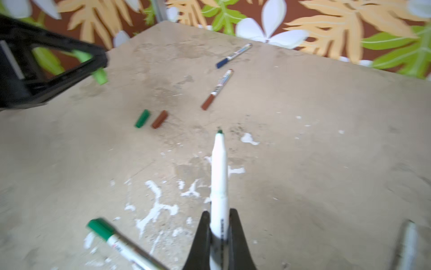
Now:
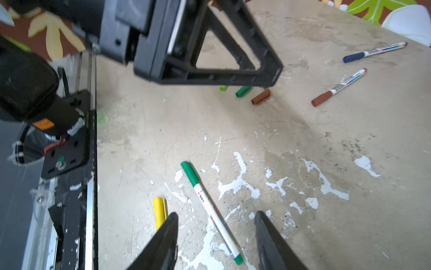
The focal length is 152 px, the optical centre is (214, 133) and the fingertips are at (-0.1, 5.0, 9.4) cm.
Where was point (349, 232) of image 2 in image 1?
[250, 197]
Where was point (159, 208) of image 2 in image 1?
out of view
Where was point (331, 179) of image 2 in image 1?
[229, 162]
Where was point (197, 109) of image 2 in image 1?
[97, 157]
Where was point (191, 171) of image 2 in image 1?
[101, 227]
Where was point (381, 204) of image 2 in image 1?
[264, 162]
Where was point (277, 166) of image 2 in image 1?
[187, 174]
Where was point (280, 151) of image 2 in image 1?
[187, 160]
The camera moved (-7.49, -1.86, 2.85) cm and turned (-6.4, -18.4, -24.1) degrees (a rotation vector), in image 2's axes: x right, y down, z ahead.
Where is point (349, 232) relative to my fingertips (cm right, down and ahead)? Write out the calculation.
Match in image 1: (250, 197)
Lens distortion: small
Without the rotation = (250, 197) rotated by (6.4, 18.4, 24.1) degrees = (274, 204)
Shift in x = 274 - 349 = -75 px
Pixels from centre = 274 - 214 = 60 px
Depth = (focal length * move right - pixels from centre * move ahead) / shift = (152 * (-7.49) - 60 * 2.85) / (-75) = (-1138.48 - 171) / (-75) = -1309.48 / (-75) = 17.5 cm
Right of the camera ≈ 15.5 cm
Down from the camera ≈ 10.7 cm
From the fingertips = (right, down, depth) - fingertips = (15.5, 10.7, 17.5) - (-0.1, 5.0, 9.4) = (15.6, 5.7, 8.1) cm
Between the fingers? no
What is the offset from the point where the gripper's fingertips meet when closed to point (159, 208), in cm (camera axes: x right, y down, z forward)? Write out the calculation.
Match in image 1: out of view, so can't triangulate
Depth ≈ 20.8 cm
Right of the camera ≈ -7.6 cm
Down from the camera ≈ 9.6 cm
From the fingertips = (right, down, depth) - fingertips = (-7.6, 9.6, 20.8) - (-0.1, 5.0, 9.4) = (-7.5, 4.6, 11.4) cm
Between the fingers? no
